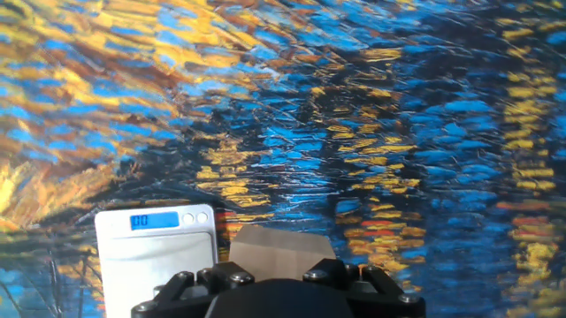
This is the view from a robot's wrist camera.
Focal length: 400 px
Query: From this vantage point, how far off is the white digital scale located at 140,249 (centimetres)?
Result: 35.4cm, roughly.
